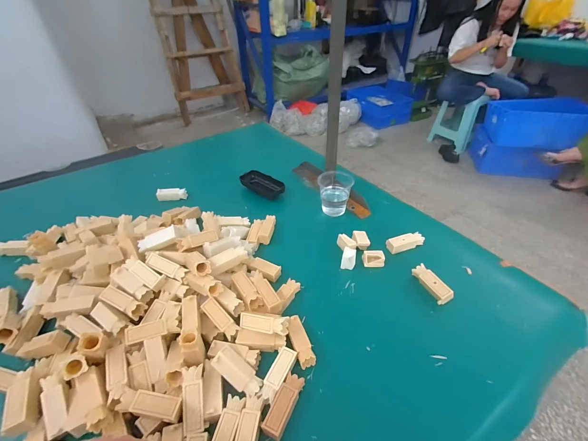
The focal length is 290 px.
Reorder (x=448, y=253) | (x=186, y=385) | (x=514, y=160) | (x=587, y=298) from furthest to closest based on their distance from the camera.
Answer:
1. (x=514, y=160)
2. (x=587, y=298)
3. (x=448, y=253)
4. (x=186, y=385)

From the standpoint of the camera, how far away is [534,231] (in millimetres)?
1535

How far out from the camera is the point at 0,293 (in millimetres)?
439

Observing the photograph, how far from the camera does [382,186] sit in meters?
1.866

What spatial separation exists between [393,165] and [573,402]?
1.509 m

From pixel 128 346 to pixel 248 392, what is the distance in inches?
6.08

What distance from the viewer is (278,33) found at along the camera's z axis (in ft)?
7.953

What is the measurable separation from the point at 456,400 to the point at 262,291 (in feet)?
0.849

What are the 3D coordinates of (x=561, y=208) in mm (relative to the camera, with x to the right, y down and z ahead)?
(1596, -72, 1713)

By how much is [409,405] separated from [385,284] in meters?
0.164

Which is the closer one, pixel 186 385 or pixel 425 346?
pixel 186 385

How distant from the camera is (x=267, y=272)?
1.476 ft

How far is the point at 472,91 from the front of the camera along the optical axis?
2.075 m

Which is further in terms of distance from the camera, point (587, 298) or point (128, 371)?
point (587, 298)

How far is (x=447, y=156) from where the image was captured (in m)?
2.103

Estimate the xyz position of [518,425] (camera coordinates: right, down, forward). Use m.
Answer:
(0.251, 0.230, 0.321)

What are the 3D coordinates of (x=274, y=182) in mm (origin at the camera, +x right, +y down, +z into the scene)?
(-45, -87, 649)

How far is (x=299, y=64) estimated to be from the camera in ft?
8.408

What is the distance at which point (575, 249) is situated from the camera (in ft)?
4.820

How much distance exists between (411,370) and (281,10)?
2733 millimetres

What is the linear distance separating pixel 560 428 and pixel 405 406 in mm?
1016

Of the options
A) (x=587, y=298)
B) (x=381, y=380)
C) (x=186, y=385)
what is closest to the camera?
(x=186, y=385)

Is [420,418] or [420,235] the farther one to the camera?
[420,235]
